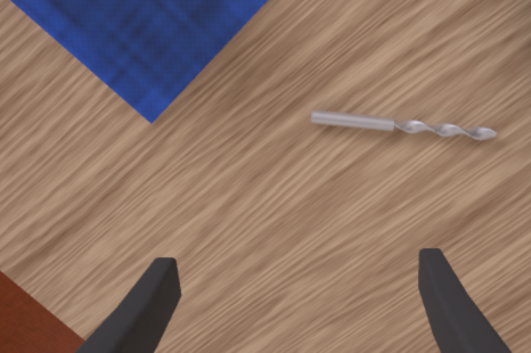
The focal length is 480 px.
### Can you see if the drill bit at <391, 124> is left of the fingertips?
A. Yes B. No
B.

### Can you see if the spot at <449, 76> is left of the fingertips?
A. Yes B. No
B.

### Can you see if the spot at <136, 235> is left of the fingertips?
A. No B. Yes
B.

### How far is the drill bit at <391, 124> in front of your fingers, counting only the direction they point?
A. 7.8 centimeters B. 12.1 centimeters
A.

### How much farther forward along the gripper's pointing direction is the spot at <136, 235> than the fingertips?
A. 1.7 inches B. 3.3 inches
B.

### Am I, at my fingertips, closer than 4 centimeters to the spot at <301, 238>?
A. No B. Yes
A.

